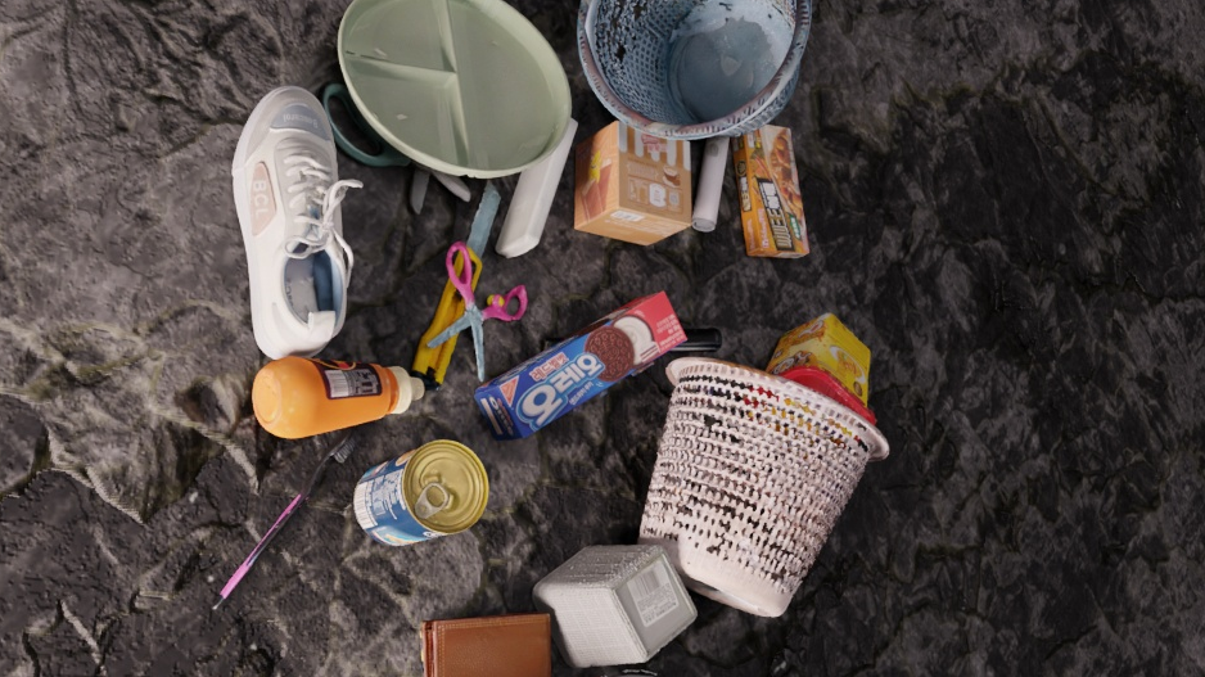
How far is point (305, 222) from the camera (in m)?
0.938
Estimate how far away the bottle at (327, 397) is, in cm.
99.0
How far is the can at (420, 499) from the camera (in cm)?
97.8
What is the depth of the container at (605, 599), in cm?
106.2
